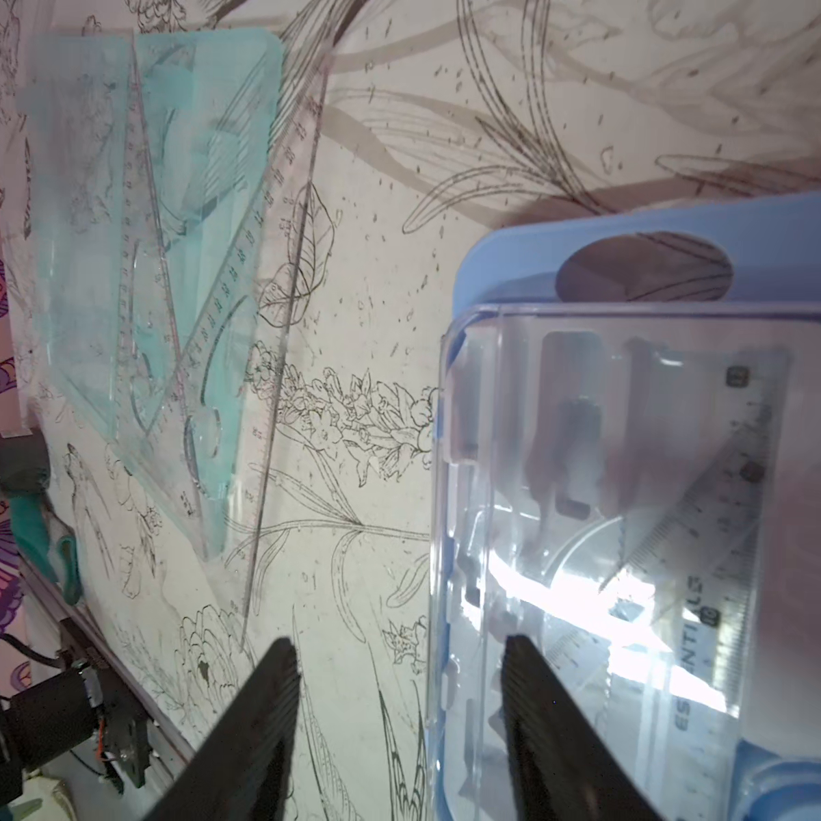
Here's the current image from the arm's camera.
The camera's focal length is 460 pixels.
Which way would a fan aimed from the protractor @ (585, 548) at the short ruler @ (740, 604) push the air, left or right as seen by the camera?
right
A vertical line sweeps across the photo from left to right. Which does it reach last, the protractor @ (585, 548) or the short ruler @ (740, 604)?
the short ruler
